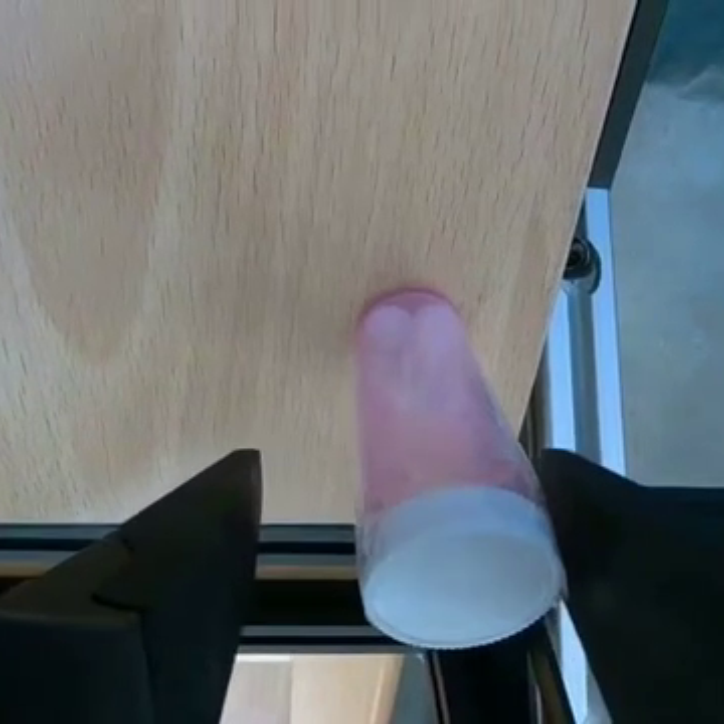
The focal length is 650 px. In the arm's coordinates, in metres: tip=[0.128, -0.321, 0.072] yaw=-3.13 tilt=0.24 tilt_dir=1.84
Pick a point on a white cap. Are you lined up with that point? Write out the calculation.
White cap: pixel (463, 570)
Going straight down, the gripper lands at: (398, 482)
Gap right in the picture ≈ 0.003 m
Gap up in the picture ≈ 0.011 m, after correcting for the viewing angle (in raw pixels, the point is below the landing spot)
Picture right, in the arm's axes = (cos(yaw), sin(yaw)) = (cos(-3.13), sin(-3.13)) = (-1.000, -0.012)
Picture up, in the arm's axes = (-sin(yaw), cos(yaw)) = (0.012, -1.000)
Move = gap right × picture right + gap up × picture up = 0.003 × (-1.000, -0.012) + 0.011 × (0.012, -1.000) = (-0.003, -0.011) m
Goal = tip + move = (0.128, -0.321) + (-0.003, -0.011) = (0.125, -0.332) m
Length of the move = √((-0.003)² + (-0.011)²) = 0.011 m
Lined up (within 0.02 m)? 0.011 < 0.02, so yes
